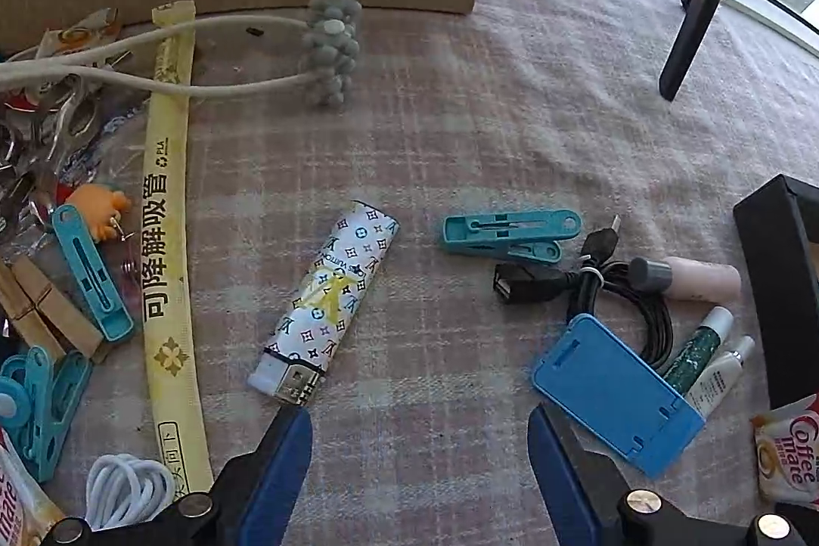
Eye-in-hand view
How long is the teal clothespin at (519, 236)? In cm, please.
5.3 cm
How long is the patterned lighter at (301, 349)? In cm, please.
7.9 cm
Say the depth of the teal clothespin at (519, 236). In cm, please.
17.6 cm
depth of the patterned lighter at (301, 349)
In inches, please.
6.1 in
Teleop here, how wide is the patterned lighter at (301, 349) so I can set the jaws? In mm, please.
22 mm
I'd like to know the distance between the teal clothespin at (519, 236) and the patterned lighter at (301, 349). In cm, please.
9.2 cm
